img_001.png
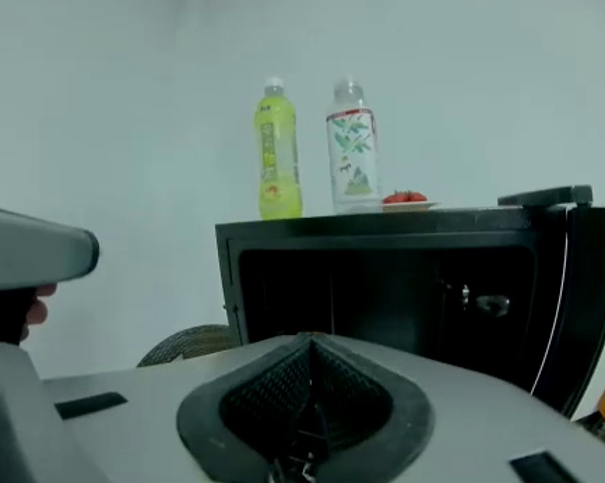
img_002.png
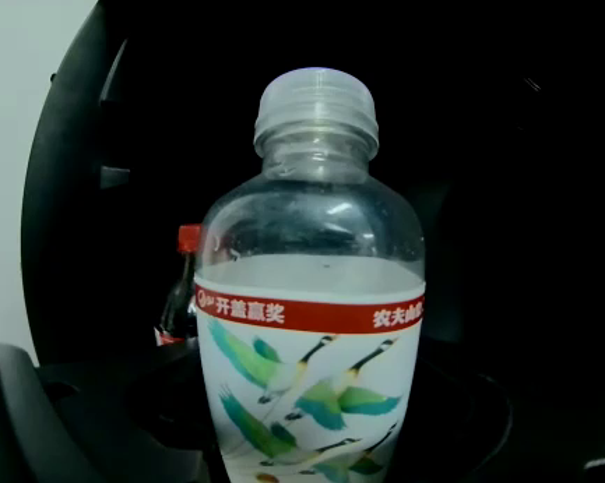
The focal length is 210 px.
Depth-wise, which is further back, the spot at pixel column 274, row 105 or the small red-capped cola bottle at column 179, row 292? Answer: small red-capped cola bottle at column 179, row 292
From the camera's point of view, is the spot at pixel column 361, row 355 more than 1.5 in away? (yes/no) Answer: yes
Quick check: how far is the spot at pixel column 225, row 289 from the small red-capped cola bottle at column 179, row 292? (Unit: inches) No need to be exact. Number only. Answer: 4
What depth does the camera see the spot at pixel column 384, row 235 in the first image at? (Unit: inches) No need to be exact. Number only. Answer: 7
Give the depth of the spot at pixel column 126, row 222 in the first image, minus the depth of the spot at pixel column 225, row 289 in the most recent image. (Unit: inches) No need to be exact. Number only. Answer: 23
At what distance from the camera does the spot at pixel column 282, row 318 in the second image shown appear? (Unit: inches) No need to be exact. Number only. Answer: 2
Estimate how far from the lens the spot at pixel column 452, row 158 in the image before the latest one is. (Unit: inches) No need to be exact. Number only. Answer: 18
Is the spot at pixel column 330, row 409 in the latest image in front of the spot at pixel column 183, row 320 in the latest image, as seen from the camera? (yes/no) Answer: yes
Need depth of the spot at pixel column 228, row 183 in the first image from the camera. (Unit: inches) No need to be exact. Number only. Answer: 28
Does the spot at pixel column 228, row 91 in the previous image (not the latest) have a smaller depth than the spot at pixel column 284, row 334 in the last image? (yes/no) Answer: no
